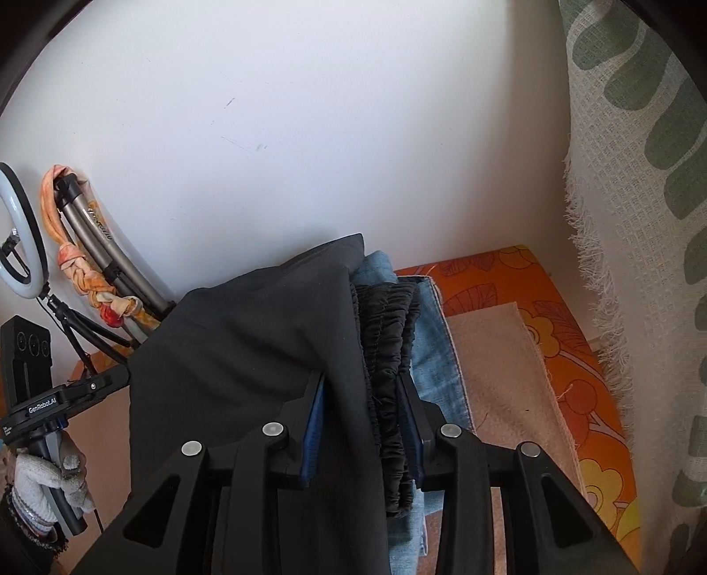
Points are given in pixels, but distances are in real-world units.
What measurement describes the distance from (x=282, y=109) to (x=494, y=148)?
7.87 inches

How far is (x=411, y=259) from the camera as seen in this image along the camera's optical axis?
309 millimetres

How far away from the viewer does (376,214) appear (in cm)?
26.7

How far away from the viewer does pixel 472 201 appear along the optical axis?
9.94 inches

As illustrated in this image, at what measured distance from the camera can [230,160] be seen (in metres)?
0.213

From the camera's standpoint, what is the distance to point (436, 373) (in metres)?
0.185

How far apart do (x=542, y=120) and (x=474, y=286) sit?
200 millimetres

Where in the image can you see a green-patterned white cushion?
[640, 177]

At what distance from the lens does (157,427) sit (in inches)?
5.89

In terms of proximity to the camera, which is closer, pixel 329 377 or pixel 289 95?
pixel 329 377

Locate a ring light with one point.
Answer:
[20,230]

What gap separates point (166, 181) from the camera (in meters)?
0.216

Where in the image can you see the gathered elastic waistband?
(389, 345)

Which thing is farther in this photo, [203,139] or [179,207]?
[179,207]

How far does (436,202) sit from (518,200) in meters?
0.098

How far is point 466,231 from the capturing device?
27.9 centimetres

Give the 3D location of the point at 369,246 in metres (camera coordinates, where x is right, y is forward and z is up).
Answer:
(0.014, 0.294, 0.066)

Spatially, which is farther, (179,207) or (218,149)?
(179,207)

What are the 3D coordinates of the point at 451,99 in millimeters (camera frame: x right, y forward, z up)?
(83, 177, 181)

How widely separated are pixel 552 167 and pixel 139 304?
1.614 ft

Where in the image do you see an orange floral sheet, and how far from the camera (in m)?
(574,354), 0.178 m
